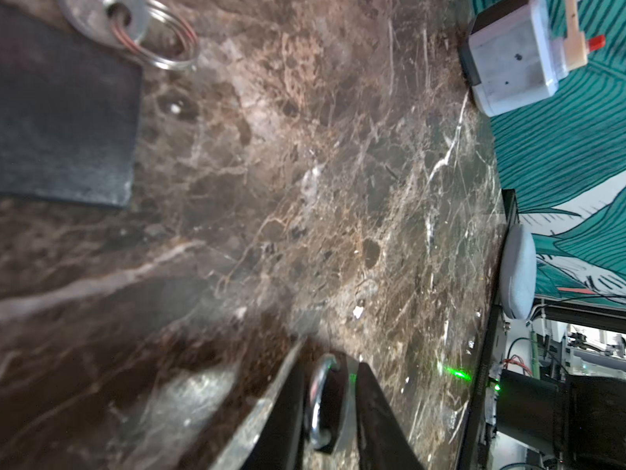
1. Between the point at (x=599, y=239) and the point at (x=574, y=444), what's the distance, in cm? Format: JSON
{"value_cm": 36.0}
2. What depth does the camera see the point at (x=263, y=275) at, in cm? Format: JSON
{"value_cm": 9.8}
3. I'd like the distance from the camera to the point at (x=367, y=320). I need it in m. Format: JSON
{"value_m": 0.144}
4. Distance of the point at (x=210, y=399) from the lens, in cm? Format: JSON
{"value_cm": 8.6}
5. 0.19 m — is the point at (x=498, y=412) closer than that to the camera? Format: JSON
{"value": false}
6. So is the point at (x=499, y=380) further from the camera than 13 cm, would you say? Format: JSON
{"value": true}
